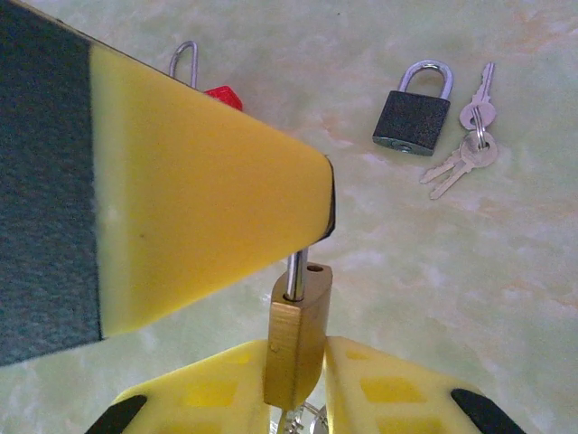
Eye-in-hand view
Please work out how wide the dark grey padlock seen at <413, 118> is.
To grasp the dark grey padlock seen at <413, 118>, the gripper must open about 1.3 in.
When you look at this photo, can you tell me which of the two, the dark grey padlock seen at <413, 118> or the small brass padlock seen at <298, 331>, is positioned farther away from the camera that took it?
Of the dark grey padlock seen at <413, 118> and the small brass padlock seen at <298, 331>, the one with the larger depth is the dark grey padlock.
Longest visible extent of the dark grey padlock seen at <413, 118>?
The longest visible dimension of the dark grey padlock seen at <413, 118> is 2.1 in.
